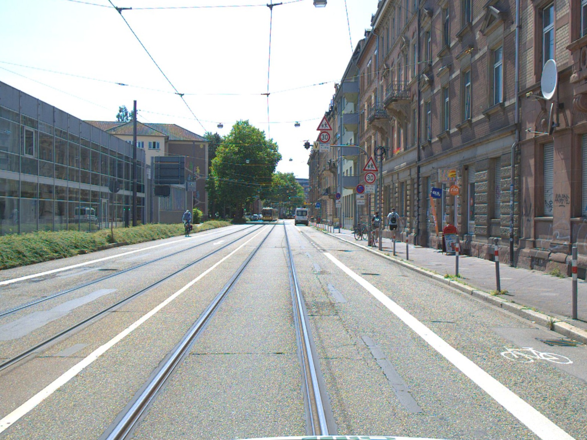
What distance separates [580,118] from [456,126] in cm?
933

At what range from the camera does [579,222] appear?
45.7 feet

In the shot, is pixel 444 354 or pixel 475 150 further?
pixel 475 150

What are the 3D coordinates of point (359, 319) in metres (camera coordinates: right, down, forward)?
(0.97, 1.39, 8.62)

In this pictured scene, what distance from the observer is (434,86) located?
90.1 ft

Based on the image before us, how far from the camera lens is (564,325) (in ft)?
27.6

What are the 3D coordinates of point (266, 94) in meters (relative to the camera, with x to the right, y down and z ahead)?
(-0.98, -4.30, 21.21)

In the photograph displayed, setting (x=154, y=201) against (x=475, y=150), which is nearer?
(x=475, y=150)

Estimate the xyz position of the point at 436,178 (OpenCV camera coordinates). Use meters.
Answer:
(6.53, -1.82, 26.79)

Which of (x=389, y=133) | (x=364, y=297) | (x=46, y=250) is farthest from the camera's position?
(x=389, y=133)

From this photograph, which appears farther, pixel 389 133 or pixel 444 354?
pixel 389 133

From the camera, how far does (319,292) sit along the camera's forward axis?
38.5ft

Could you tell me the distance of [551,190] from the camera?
1585 centimetres

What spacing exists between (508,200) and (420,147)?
39.6 feet

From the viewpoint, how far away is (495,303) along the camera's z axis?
11027 millimetres

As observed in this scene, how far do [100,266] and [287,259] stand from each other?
6464 millimetres

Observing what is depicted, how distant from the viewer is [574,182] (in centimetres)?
1418

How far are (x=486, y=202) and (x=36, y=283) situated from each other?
1420cm

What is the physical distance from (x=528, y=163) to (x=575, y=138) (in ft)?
8.75

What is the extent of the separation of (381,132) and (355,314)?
108 ft

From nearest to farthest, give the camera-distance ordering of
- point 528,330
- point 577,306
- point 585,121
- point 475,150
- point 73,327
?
1. point 73,327
2. point 528,330
3. point 577,306
4. point 585,121
5. point 475,150

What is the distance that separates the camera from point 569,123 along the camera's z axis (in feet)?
47.1

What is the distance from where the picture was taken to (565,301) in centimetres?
1017
